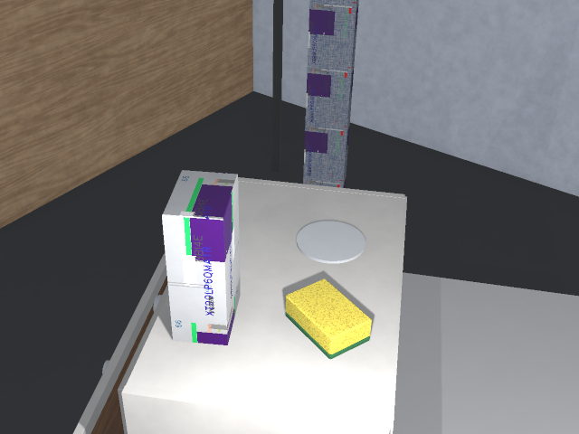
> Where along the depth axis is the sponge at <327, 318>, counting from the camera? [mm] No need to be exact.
823mm
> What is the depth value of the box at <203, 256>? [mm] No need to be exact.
763mm
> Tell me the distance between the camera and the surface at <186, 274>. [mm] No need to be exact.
778mm
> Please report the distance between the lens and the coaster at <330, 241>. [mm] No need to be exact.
990mm
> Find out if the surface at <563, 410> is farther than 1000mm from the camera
Yes
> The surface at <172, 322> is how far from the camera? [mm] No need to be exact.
818mm
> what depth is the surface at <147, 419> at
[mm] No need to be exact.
786mm
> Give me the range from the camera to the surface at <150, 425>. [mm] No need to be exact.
790mm
